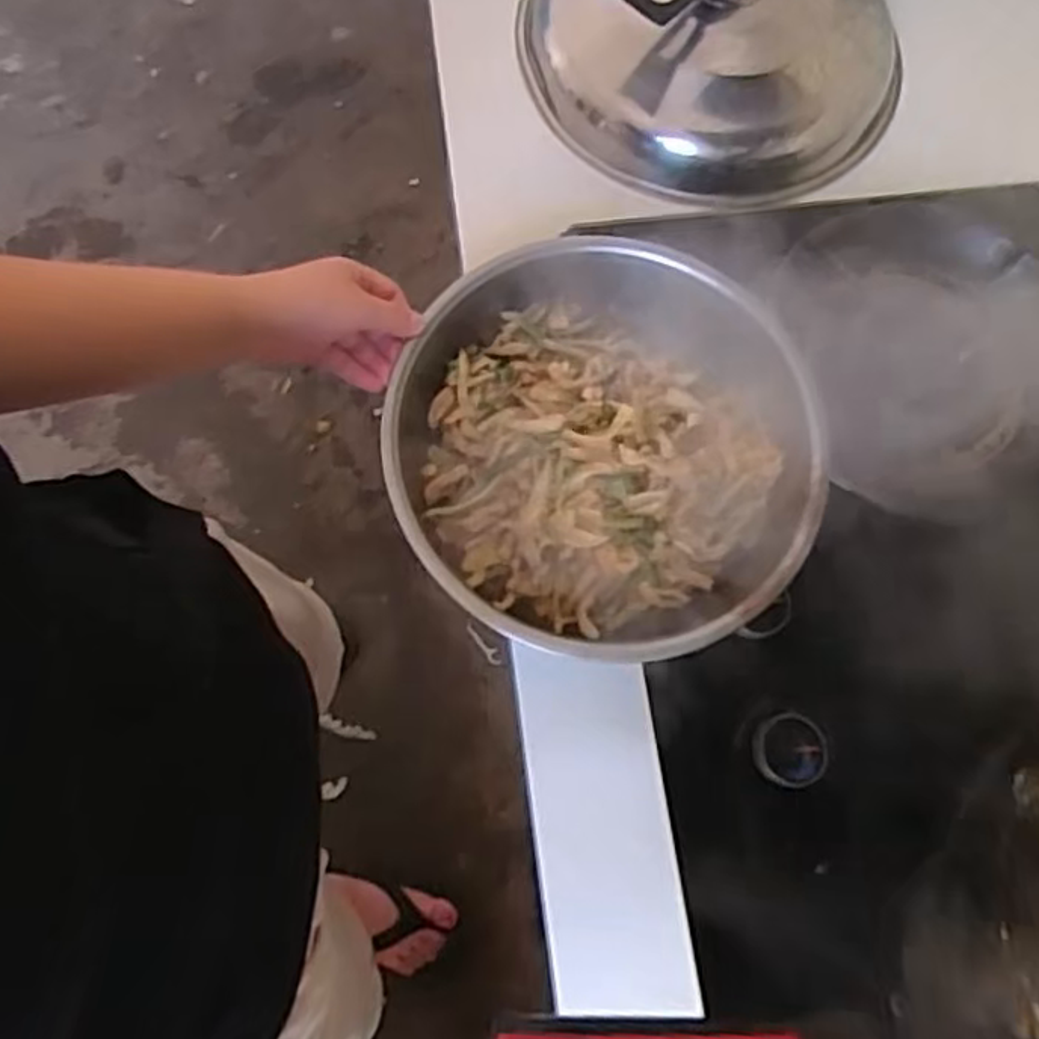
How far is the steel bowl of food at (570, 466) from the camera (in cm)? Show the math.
Opposite edges: (379, 449), (827, 449)
True size ≈ 29.9 cm
Size in pixels = 827 − 379 = 448 px
Focal length ≈ 930 px
Distance from the camera = focal length × true size / size in pixels = 930 × 29.9 / 448 = 62.1 cm
